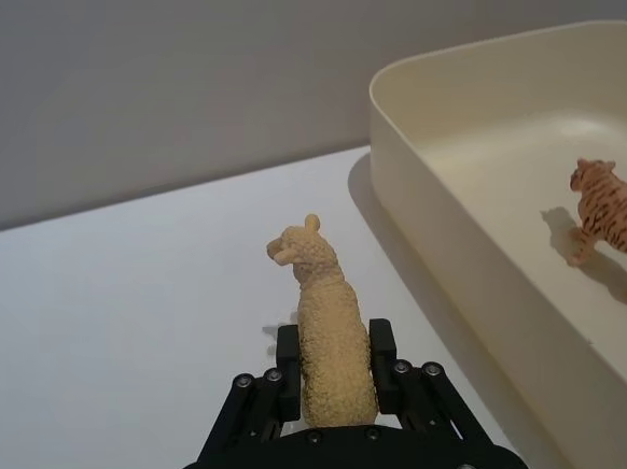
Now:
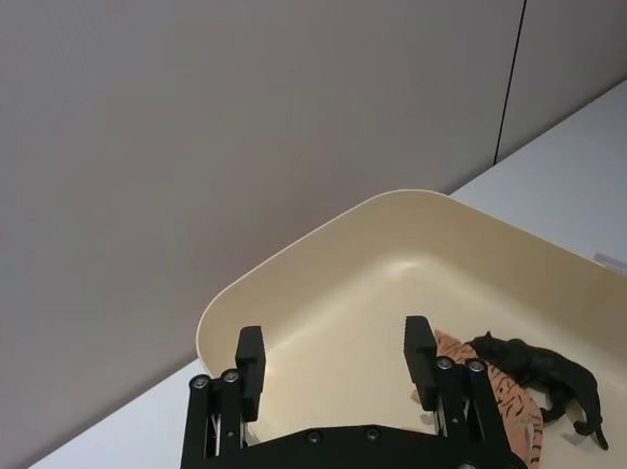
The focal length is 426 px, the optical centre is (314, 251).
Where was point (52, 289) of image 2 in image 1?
out of view
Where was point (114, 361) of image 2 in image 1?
[271, 112]
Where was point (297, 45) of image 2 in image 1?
out of view
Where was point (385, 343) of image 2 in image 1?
[544, 186]
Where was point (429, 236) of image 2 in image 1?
out of view
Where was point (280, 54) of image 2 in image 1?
out of view
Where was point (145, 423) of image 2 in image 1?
[281, 186]
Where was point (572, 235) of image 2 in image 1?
out of view
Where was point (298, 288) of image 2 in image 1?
[468, 101]
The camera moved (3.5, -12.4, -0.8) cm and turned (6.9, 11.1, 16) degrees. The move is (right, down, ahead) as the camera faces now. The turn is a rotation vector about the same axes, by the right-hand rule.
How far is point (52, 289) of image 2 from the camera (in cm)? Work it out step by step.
Same point in image 1: out of view, so can't triangulate
Depth by eye ≈ 24.9 cm
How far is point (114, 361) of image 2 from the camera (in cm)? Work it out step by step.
Same point in image 1: (271, 112)
Lens distortion: small
Without the rotation = (271, 112) rotated by (-6.9, -11.1, -16) degrees = (158, 190)
Shift in y = 190 − 361 = -171 px
Pixels from centre = 190 − 251 = -61 px
Depth = (focal length × move down − pixels from centre × move ahead) / shift = (426 × (-12.4) − (-61) × (-0.8)) / (-171) = (-5282.4 − 48.8) / (-171) = -5331.2 / (-171) = 31.2 cm
